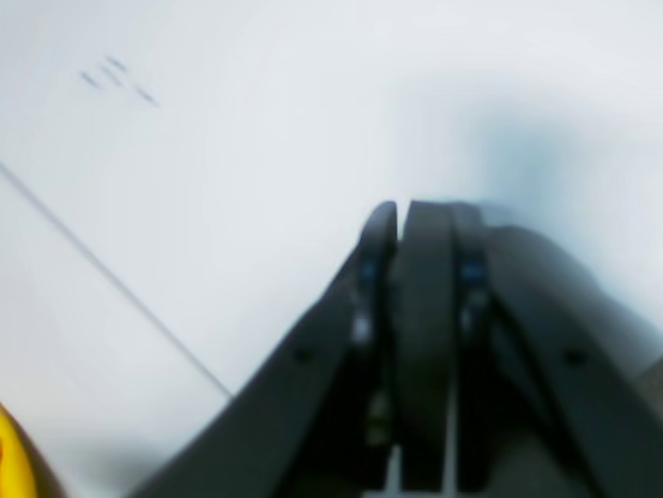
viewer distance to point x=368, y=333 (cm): 8.8
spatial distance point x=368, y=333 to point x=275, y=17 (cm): 7.5
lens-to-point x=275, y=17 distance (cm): 13.6
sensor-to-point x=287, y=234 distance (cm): 14.0
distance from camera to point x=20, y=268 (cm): 16.2
